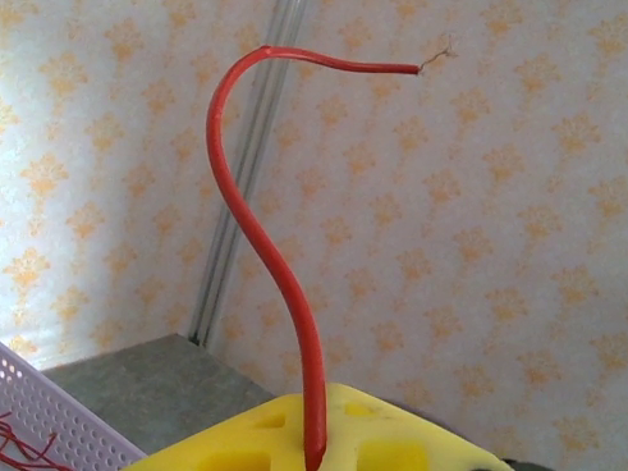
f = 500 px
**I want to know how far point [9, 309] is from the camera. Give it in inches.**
It's about 25.2 in away.

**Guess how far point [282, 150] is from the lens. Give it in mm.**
The camera is 865 mm from point [282, 150].

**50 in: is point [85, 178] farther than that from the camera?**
No.

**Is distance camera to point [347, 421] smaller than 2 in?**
No.

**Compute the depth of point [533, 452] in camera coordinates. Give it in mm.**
The camera is 685 mm from point [533, 452].

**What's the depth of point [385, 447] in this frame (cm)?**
It's roughly 7.1 cm from the lens.

